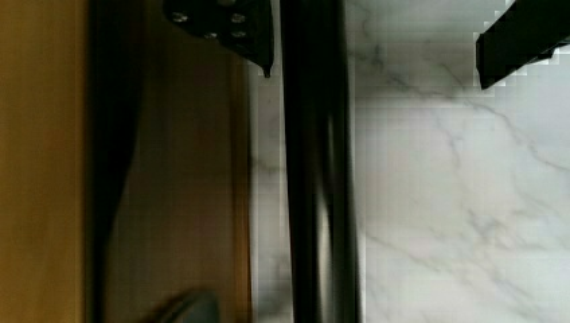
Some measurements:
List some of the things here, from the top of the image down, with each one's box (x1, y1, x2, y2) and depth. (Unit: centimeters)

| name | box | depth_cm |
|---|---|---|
| black cabinet handle | [164, 0, 362, 323] | 12.5 |
| brown wooden drawer | [0, 0, 250, 323] | 15.8 |

